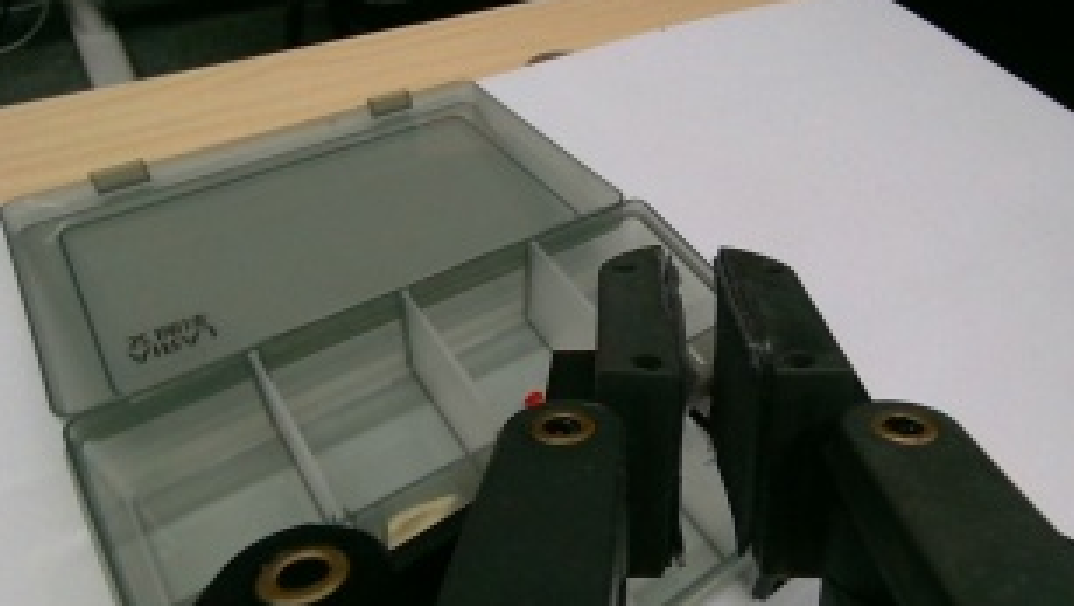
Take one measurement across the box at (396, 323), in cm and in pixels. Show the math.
Actual size ≈ 19.5 cm
Edge pixels: (69, 436), (671, 230)
Size in the image = √((671 - 69)² + (436 - 230)²) = 636 px
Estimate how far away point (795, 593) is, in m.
0.24
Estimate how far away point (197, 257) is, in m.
0.28
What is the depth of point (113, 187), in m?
0.30
